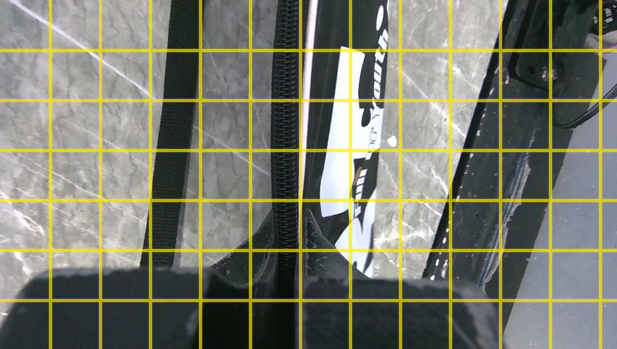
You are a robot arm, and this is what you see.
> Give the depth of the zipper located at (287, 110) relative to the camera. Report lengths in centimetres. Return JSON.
{"value_cm": 9.5}
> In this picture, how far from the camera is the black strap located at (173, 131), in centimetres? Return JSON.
{"value_cm": 20.9}
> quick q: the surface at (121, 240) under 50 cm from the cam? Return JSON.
{"value": true}
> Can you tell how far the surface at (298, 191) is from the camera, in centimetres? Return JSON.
{"value_cm": 9.9}
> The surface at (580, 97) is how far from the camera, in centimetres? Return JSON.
{"value_cm": 30.5}
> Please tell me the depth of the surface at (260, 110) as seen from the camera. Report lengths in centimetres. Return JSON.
{"value_cm": 22.3}
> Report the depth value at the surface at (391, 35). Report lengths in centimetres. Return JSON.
{"value_cm": 24.1}
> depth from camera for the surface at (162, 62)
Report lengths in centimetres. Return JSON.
{"value_cm": 19.9}
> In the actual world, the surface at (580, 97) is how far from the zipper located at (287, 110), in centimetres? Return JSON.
{"value_cm": 35.0}
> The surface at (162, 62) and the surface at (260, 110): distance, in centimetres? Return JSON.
{"value_cm": 6.9}
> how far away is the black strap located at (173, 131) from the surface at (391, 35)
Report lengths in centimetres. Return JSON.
{"value_cm": 17.6}
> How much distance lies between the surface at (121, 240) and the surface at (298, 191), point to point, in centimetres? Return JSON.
{"value_cm": 17.3}
